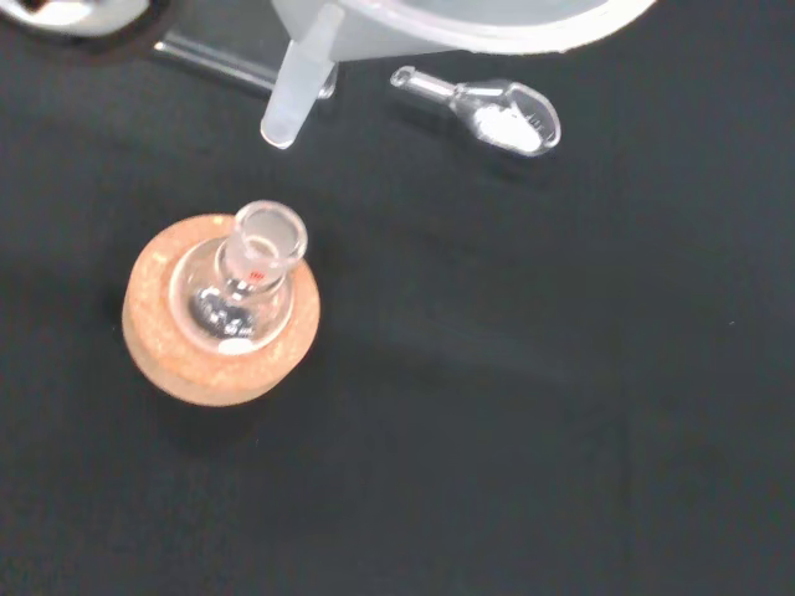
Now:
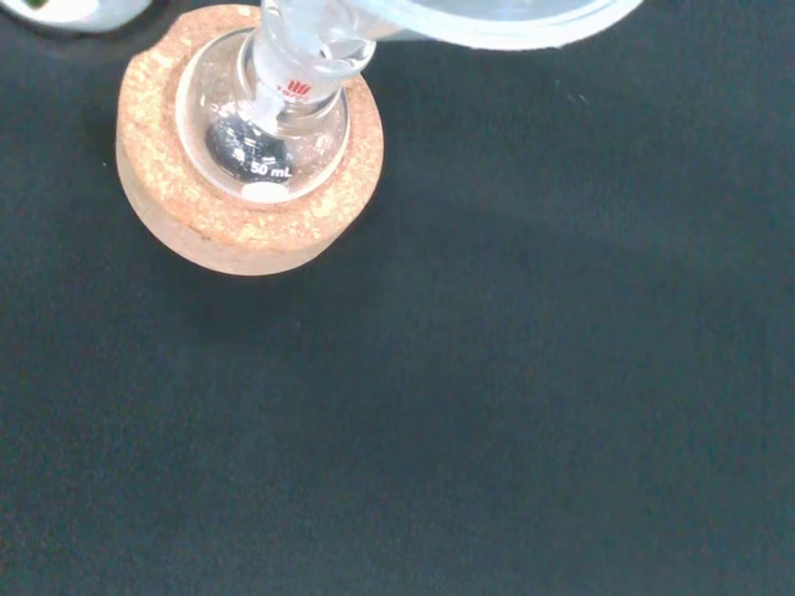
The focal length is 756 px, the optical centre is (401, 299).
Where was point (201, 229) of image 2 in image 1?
[186, 375]
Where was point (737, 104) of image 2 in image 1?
[594, 259]
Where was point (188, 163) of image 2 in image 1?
[178, 329]
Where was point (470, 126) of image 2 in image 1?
[386, 285]
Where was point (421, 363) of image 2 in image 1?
[350, 468]
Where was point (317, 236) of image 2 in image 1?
[270, 377]
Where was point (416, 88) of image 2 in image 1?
[345, 259]
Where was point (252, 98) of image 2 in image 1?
[225, 283]
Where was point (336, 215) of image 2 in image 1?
[284, 361]
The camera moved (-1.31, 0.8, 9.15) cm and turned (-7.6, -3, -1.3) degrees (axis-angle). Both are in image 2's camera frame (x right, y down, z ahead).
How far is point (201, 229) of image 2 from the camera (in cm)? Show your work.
Same point in image 1: (186, 375)
Lens distortion: small
Corrected for the turn = (186, 375) rotated by (7.6, 3, 1.3) degrees = (229, 270)
Shift in y = 270 - 229 = 41 px
Pixels from centre = 270 - 299 = -29 px
Depth = (focal length · move down - pixels from centre · move ahead) / shift = (756 · 0.8 - (-29) · 9.15) / 41 = (604.8 - (-265.35)) / 41 = 870.15 / 41 = 21.2 cm
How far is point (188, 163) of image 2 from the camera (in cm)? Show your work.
Same point in image 1: (178, 329)
Lens distortion: small
Corrected for the turn = (178, 329) rotated by (7.6, 3, 1.3) degrees = (220, 224)
Shift in y = 224 - 163 = 61 px
Pixels from centre = 224 - 299 = -75 px
Depth = (focal length · move down - pixels from centre · move ahead) / shift = (756 · 0.8 - (-75) · 9.15) / 61 = (604.8 - (-686.25)) / 61 = 1291.05 / 61 = 21.2 cm
